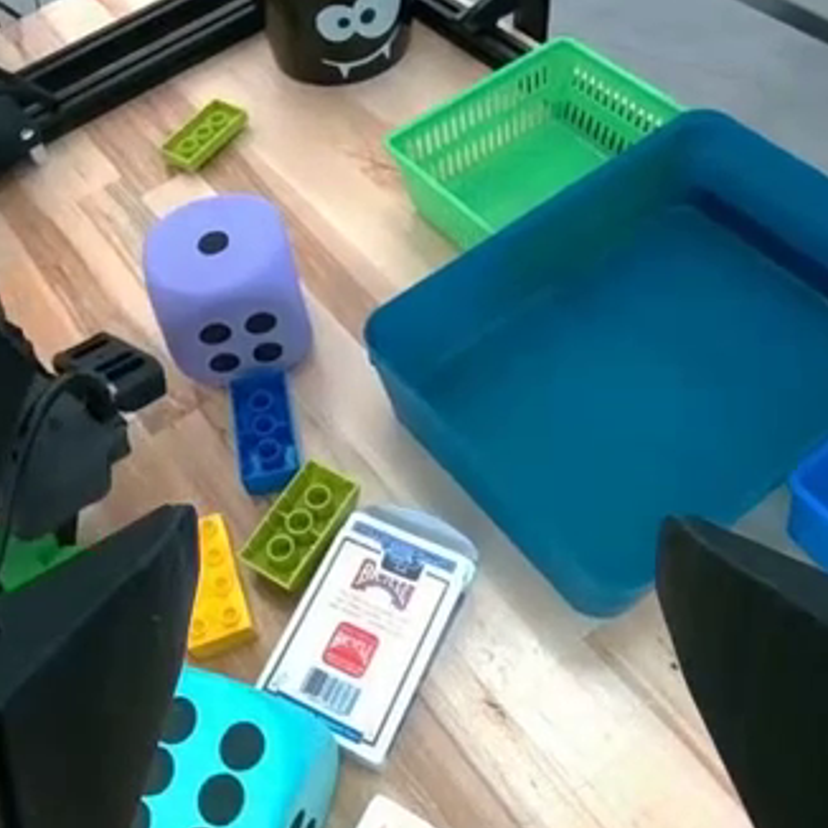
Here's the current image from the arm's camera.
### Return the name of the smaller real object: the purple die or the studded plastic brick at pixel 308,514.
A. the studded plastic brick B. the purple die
A

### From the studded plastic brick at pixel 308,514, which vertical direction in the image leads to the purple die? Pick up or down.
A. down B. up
B

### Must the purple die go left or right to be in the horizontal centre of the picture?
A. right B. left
A

